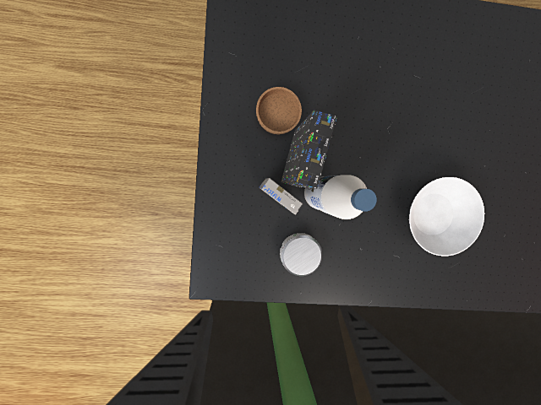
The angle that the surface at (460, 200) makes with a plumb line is 44 deg.
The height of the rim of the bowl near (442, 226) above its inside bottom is 4.1cm.
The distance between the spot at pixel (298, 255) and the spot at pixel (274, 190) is 16.2cm.
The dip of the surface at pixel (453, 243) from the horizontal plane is 50 deg.
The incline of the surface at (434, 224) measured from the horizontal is 0 deg.
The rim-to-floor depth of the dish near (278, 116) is 2.1cm.
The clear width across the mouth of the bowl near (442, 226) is 15.9cm.
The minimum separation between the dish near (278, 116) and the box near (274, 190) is 9.1cm.
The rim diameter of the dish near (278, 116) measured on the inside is 8.2cm.
